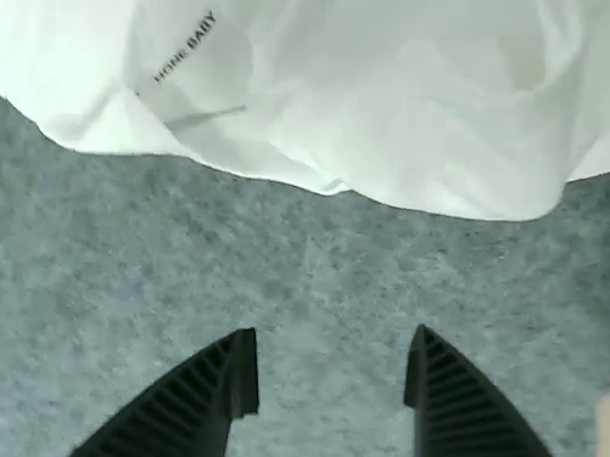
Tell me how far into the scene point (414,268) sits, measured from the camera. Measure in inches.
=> 7.8 in
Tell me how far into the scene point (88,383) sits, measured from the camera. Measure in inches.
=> 9.1 in
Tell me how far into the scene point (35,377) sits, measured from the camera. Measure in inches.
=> 9.2 in
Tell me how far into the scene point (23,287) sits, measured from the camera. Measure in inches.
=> 8.6 in
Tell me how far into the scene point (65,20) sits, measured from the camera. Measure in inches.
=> 6.8 in
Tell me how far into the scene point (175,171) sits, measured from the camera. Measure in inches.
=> 7.8 in
